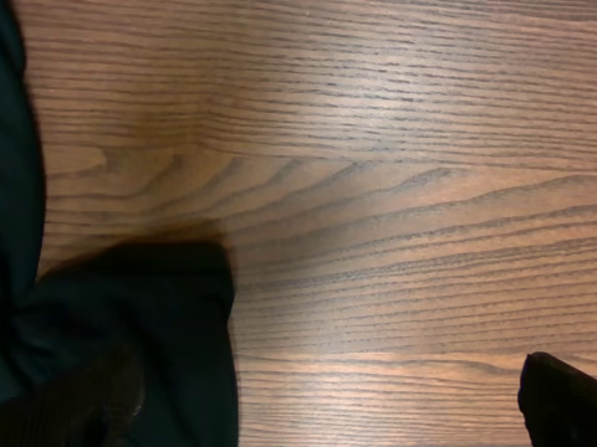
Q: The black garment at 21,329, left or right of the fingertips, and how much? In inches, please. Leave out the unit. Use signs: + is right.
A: -6.4
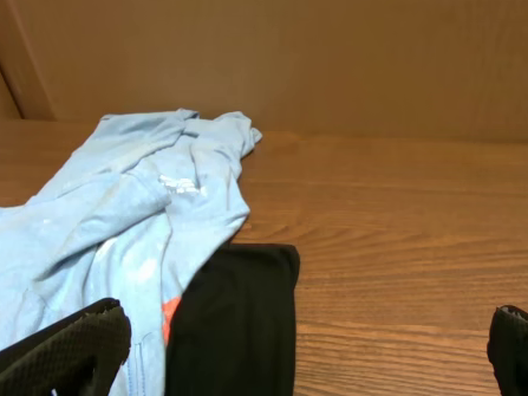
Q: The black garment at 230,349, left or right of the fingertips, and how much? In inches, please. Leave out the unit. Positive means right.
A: -2.1
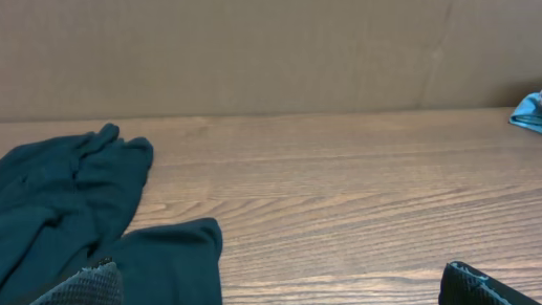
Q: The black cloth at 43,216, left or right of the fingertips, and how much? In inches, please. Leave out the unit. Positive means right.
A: -9.0
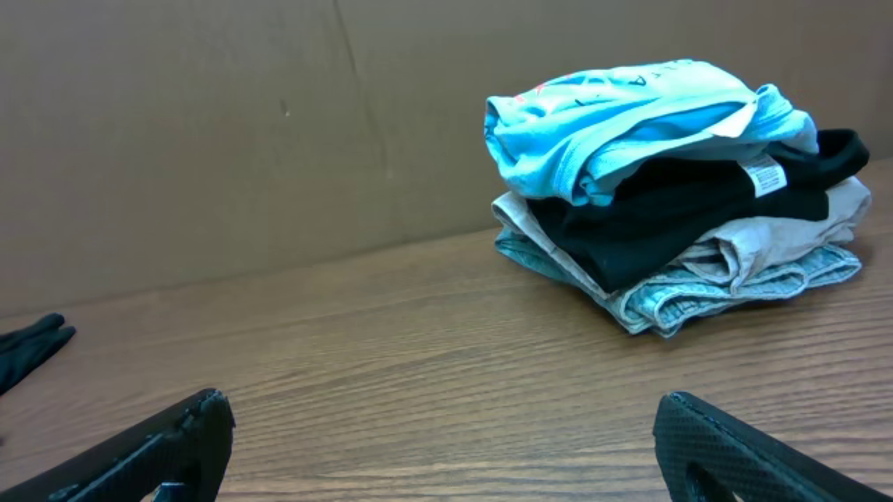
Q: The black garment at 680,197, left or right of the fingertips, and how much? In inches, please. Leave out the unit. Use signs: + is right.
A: 6.7
